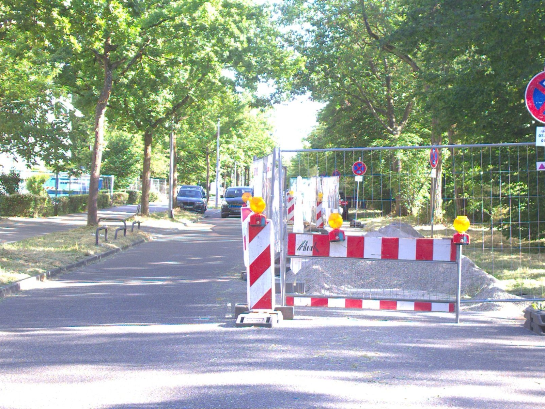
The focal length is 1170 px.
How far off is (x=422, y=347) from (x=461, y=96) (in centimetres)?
1866

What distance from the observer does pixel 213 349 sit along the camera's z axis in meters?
11.3

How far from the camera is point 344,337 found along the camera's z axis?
12140mm

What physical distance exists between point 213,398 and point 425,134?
1681 inches

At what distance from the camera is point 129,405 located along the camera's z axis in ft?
27.4

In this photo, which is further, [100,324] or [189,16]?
[189,16]

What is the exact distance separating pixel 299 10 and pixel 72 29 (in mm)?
26848

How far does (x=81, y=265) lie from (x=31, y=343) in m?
11.1

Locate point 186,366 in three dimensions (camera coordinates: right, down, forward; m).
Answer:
(-0.76, 1.42, 10.30)

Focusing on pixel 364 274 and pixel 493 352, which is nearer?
pixel 493 352

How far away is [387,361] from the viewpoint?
10587mm

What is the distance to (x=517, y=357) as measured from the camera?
10.9m

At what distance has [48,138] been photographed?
5483 cm

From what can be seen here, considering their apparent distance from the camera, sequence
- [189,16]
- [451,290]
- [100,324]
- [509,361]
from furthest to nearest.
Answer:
1. [189,16]
2. [451,290]
3. [100,324]
4. [509,361]

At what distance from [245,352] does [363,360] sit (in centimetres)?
114

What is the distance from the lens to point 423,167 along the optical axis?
5218cm

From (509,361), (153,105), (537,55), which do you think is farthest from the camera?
(153,105)

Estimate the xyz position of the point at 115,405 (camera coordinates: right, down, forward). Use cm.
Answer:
(-112, 142, 830)

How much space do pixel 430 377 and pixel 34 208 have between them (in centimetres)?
4129

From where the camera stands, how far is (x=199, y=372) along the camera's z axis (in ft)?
32.1

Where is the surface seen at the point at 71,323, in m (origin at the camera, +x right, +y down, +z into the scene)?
(-2.37, 1.39, 13.74)

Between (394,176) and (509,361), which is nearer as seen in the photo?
(509,361)

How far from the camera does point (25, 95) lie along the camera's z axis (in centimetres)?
4567
